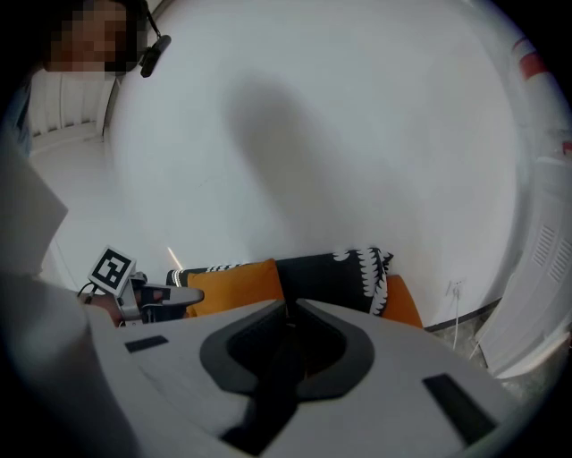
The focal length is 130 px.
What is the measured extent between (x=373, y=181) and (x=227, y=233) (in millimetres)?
533

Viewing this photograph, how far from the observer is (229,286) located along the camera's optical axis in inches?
16.17

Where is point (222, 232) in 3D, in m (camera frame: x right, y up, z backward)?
(-0.266, -0.003, -0.533)

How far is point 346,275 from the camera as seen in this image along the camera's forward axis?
34.0 centimetres

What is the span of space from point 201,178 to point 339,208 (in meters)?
0.513

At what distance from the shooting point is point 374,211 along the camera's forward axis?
321 millimetres

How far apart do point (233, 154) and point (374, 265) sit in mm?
525

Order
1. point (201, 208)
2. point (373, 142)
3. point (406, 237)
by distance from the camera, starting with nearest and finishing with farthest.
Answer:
point (373, 142)
point (406, 237)
point (201, 208)

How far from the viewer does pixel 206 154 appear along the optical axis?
0.415 meters

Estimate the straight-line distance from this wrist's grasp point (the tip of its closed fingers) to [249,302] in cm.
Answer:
32.5

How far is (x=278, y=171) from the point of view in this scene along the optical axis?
36.6cm

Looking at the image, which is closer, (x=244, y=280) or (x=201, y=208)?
(x=244, y=280)

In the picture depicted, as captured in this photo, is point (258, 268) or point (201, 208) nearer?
point (258, 268)

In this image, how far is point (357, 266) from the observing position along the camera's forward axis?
0.327 m

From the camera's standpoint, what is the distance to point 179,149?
0.448 m

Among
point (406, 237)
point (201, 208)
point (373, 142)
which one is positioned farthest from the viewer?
point (201, 208)

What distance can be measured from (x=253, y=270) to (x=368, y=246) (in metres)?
0.349

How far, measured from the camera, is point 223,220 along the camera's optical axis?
0.506m

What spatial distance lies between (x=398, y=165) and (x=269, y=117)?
1.185 ft

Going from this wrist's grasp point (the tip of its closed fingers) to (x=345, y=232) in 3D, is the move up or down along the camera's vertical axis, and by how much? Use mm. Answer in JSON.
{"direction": "up", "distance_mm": 51}

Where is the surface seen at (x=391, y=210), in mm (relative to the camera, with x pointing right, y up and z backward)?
(275, 55, -305)

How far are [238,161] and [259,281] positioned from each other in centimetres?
37.7

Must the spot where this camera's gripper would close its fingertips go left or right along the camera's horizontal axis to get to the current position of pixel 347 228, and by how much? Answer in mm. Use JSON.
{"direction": "right", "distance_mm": 177}

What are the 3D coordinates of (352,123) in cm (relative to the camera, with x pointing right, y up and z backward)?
(16.0, 26.1, -25.9)

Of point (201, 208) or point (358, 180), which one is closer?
point (358, 180)

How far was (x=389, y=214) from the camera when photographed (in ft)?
1.015

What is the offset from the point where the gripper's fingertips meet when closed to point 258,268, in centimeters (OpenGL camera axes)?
(-7.7, -5.8, -28.3)
